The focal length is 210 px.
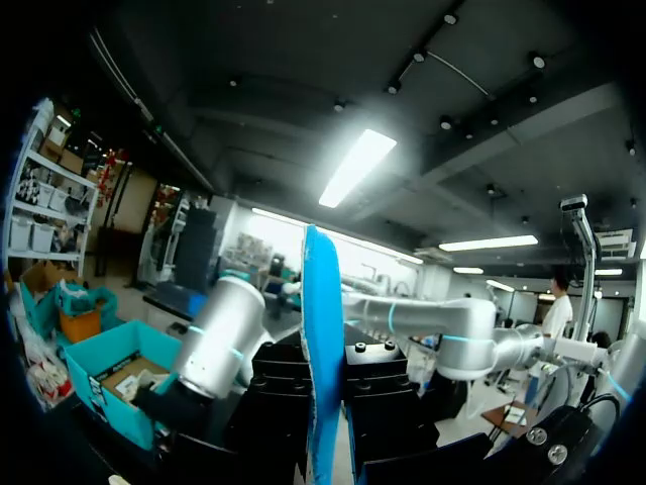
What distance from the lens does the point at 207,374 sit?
208 mm

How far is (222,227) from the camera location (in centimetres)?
171.8

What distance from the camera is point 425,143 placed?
2.53 metres

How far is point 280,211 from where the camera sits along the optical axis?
611.5cm

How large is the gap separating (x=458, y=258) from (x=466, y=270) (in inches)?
23.19

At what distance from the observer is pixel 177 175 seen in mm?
4264

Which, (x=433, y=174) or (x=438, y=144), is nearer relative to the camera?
(x=438, y=144)

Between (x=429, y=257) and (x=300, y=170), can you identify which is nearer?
(x=300, y=170)

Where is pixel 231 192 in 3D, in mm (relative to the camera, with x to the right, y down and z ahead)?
(-3081, -1767, 5832)

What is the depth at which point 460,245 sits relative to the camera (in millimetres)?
3882

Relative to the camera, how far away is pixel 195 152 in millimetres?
3220

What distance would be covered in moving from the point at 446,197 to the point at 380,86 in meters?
2.25

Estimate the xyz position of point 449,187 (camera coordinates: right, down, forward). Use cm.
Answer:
(194.3, -104.5, 305.7)

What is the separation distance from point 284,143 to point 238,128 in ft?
3.12

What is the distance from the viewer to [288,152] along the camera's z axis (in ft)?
12.73

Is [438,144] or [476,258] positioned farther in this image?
[476,258]

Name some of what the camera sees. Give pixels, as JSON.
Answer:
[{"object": "insole", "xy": [323, 354]}]

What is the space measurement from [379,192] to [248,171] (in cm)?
343.7
